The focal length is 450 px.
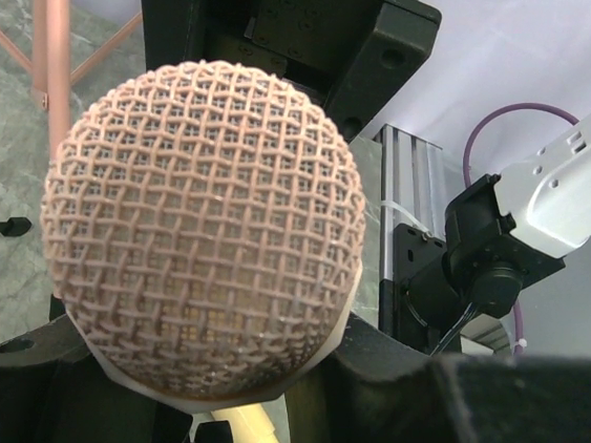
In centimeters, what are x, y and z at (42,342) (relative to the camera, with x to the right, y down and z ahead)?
(-4.4, 2.1, 7.4)

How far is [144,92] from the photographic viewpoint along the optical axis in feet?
0.225

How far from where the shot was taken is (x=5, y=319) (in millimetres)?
294

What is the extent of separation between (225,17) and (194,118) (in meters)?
0.141

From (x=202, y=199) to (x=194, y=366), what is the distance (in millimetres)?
23

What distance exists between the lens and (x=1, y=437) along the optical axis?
2.9 centimetres

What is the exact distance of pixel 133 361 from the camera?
66mm

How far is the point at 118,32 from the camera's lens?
531mm

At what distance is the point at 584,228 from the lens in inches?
13.10

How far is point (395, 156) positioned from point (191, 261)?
0.588m

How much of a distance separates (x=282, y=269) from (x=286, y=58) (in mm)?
151

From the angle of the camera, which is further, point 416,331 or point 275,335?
point 416,331

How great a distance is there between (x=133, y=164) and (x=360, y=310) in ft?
1.306

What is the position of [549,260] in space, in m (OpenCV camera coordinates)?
(0.184, 0.028, 0.354)

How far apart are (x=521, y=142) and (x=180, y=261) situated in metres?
0.688

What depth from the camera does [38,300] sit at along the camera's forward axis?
0.312 metres

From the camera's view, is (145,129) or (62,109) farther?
(62,109)

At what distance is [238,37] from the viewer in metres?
0.191

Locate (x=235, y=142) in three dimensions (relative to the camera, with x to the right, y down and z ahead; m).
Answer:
(-0.009, -0.012, 0.066)

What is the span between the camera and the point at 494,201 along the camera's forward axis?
1.191ft

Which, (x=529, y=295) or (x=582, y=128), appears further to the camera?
(x=529, y=295)

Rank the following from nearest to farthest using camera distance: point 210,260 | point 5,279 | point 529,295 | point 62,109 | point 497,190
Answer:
point 210,260, point 62,109, point 5,279, point 497,190, point 529,295

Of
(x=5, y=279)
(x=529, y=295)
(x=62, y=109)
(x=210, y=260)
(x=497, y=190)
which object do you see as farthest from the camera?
(x=529, y=295)
